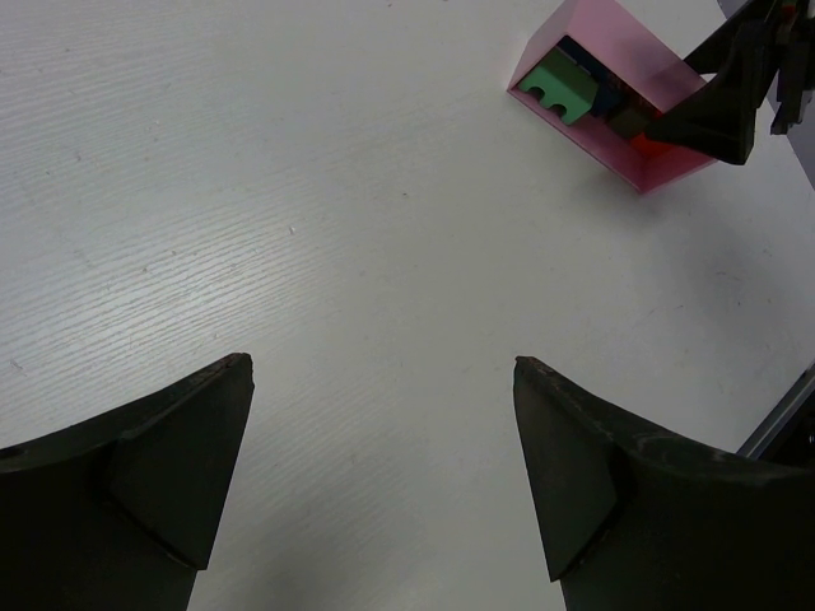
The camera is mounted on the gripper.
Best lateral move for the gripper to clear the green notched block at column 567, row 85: left.
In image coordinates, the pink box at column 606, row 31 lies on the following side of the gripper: right.
